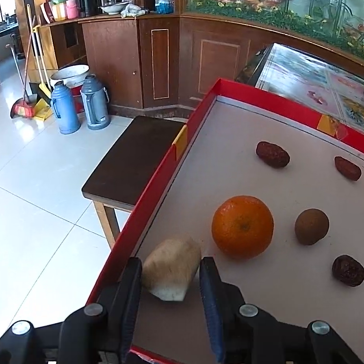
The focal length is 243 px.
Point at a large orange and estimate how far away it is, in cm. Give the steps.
Pixel: (242, 227)
Endpoints: (242, 195), (242, 259)
Span in pixels = 259 − 195 = 64 px
Physical span ≈ 3.5 cm
Depth = focal length × physical span ÷ span in pixels = 243 × 3.5 ÷ 64 = 13.3 cm
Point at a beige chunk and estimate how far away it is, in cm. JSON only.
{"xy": [170, 268], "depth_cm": 10.5}
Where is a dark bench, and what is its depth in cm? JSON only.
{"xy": [128, 162], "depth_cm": 61.2}
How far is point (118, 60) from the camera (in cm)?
129.2
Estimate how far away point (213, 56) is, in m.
1.219
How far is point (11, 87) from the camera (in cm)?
226.1
